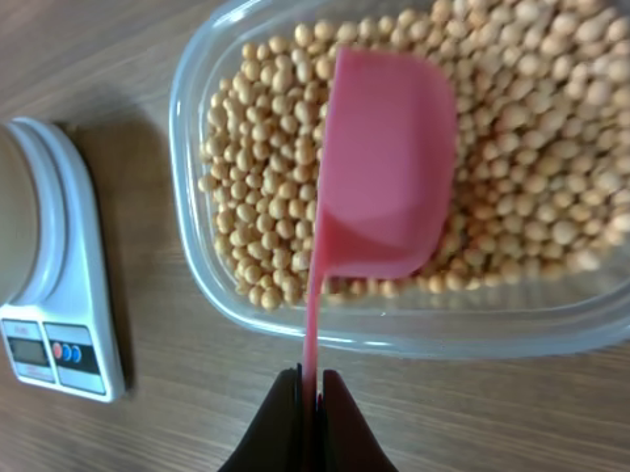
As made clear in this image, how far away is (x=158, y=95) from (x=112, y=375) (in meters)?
0.20

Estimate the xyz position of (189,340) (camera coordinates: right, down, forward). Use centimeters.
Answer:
(-8.2, 6.8, 27.6)

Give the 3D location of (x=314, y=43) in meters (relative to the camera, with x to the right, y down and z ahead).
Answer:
(0.000, -0.064, 0.142)

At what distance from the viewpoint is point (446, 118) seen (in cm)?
12.0

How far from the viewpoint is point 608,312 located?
95mm

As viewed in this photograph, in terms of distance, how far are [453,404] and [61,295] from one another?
0.914 feet

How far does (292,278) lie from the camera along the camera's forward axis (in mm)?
147

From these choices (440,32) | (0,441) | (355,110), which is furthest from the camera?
(0,441)

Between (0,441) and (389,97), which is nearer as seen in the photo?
(389,97)

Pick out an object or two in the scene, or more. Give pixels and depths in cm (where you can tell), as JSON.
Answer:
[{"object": "beans", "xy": [525, 156], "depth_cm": 13.2}, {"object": "scoop", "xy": [381, 171], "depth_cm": 11.3}, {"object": "clear tub", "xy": [421, 333]}]

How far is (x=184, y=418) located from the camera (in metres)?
0.29

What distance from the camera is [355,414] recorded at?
2.82 inches

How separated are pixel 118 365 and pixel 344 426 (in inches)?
11.54

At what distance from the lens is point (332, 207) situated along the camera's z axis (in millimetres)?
113

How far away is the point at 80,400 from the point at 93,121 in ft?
0.76

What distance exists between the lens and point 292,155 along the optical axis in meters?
0.15

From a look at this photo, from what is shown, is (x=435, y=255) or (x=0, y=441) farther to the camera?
(x=0, y=441)

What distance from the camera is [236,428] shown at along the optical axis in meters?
0.26
